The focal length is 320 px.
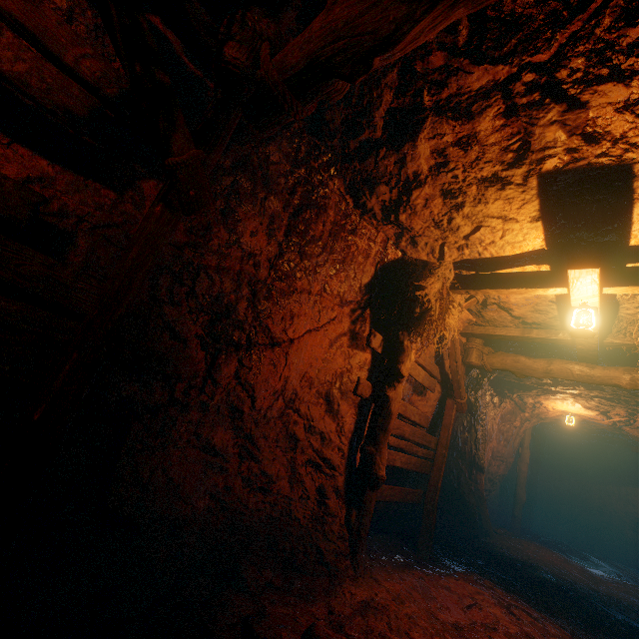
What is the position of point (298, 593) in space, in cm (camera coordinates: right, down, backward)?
(-22, 280, -326)

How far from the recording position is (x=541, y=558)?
29.5ft

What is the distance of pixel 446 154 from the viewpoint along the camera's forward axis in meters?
3.17

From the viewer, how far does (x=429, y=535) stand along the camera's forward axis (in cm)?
579

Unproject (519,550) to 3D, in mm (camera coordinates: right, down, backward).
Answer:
(5610, 6477, -8953)

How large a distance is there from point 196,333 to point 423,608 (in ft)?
13.7

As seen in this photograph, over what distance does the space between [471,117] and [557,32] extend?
0.74 metres

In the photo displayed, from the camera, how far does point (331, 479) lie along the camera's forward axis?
4148 millimetres

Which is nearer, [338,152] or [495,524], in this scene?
[338,152]

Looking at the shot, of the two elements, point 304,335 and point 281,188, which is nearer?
point 281,188

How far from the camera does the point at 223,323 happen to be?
3076 mm

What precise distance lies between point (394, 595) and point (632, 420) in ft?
34.3

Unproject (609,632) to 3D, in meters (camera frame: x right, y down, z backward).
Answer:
(4.72, 5.10, -5.20)

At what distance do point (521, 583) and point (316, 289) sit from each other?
7.16 metres

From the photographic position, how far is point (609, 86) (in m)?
2.20

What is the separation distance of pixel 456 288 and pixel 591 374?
2950 mm

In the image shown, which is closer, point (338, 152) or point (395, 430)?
point (338, 152)

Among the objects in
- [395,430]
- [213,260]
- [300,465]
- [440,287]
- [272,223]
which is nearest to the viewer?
[213,260]

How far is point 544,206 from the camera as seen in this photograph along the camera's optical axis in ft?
11.4

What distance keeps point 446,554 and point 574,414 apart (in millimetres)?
7988

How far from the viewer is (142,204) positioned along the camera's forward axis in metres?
2.47

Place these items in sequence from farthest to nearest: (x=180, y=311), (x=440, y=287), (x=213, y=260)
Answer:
(x=440, y=287) > (x=213, y=260) > (x=180, y=311)

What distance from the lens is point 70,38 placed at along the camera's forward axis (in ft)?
6.25
